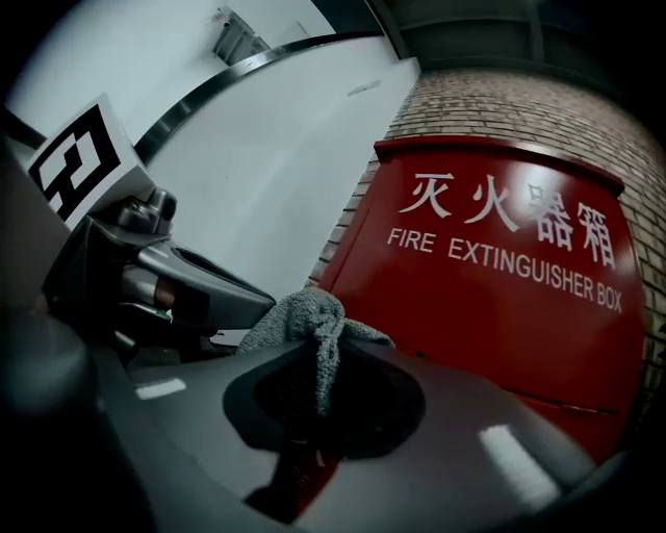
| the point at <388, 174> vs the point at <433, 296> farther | The point at <388, 174>. |
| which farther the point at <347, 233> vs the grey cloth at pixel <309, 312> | The point at <347, 233>. |
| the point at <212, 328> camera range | 3.2 in. |
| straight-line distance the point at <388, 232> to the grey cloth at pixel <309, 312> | 4.0 in. |
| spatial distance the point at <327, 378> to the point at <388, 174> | 8.6 in. |
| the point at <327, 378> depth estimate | 3.4 in. |
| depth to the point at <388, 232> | 5.6 in. |
